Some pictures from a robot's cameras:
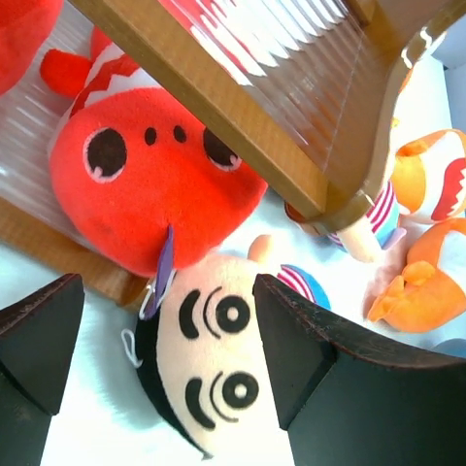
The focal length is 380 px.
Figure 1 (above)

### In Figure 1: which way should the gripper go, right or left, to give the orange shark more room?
left

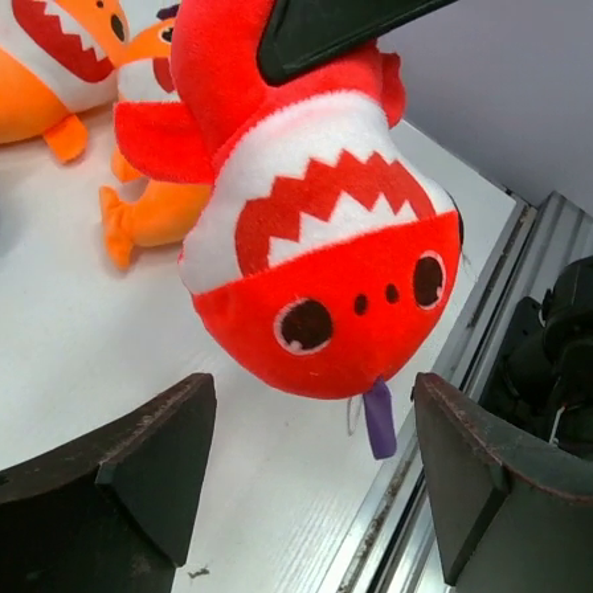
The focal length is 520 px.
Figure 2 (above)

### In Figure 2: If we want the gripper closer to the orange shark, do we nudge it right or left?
left

